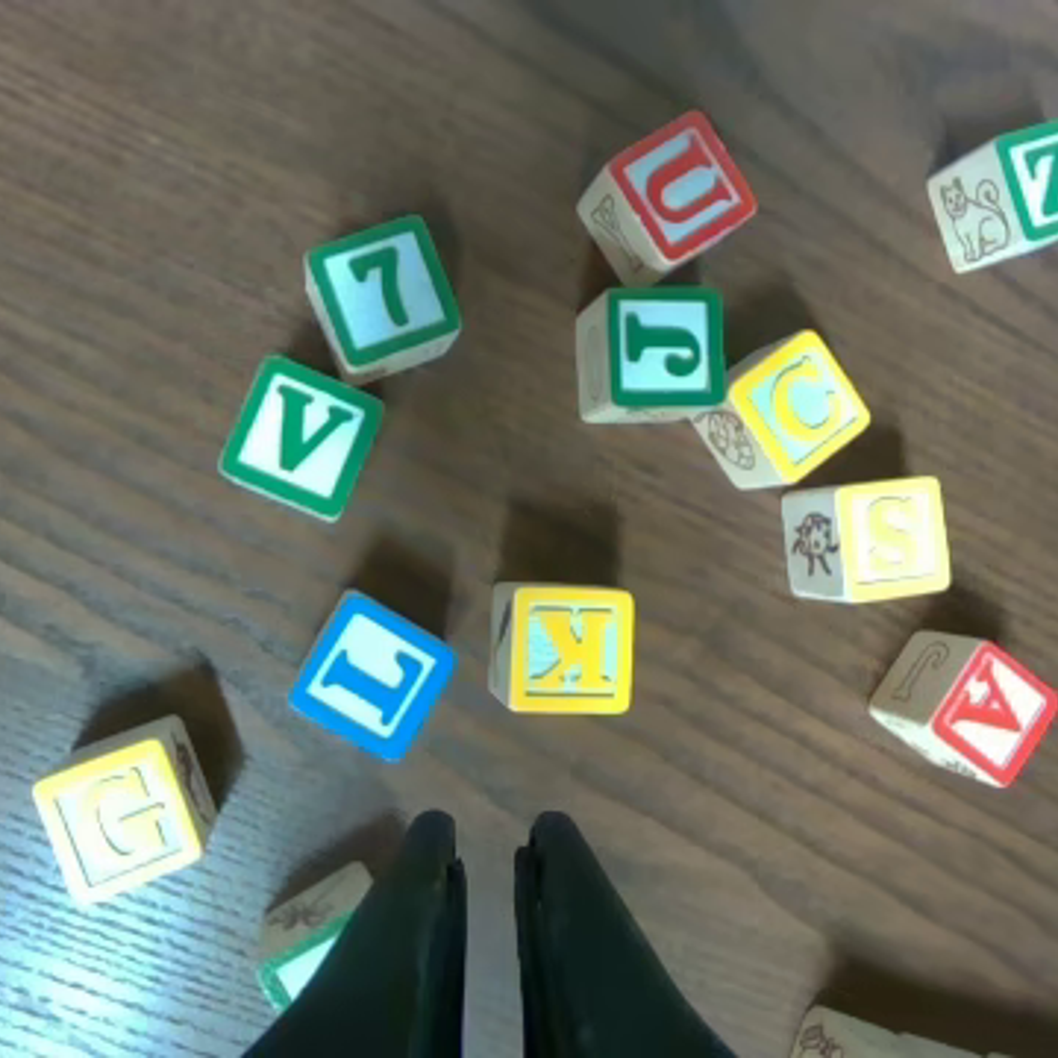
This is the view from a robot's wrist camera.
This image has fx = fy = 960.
Query: From the camera's view, the space between the green-framed cube seen at 304,436 and the block seen at 668,201 lies on which side of the block seen at 668,201, right or left?
Options: left | right
Result: left
Query: Suppose someone mistakenly exchanged the positions of the green-framed cube seen at 304,436 and the block seen at 668,201. Would the block seen at 668,201 end up on the left or right of the green-framed cube seen at 304,436 from this camera's view?
Options: right | left
Result: left
